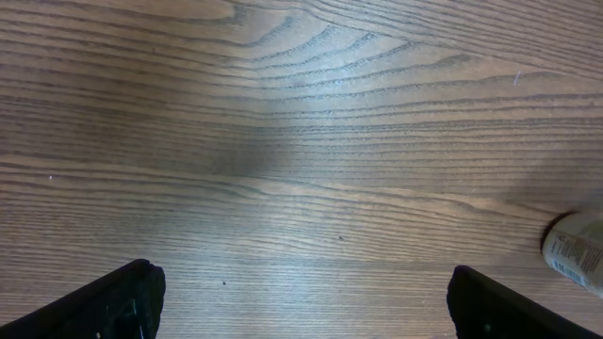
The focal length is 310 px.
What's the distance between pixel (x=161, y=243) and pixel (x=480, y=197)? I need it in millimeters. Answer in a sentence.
I'd say 287 millimeters.
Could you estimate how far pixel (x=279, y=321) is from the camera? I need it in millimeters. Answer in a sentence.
It's about 291 millimeters away.
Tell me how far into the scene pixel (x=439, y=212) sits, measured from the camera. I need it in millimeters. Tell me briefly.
285 millimeters from the camera.
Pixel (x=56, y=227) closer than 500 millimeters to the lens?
yes
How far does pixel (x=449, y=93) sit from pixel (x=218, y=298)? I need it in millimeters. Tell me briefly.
Best guess: 265 millimeters.
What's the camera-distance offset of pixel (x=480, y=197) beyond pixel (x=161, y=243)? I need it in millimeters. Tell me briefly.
Close to 42 millimeters.
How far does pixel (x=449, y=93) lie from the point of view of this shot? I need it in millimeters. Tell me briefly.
251 millimeters from the camera.
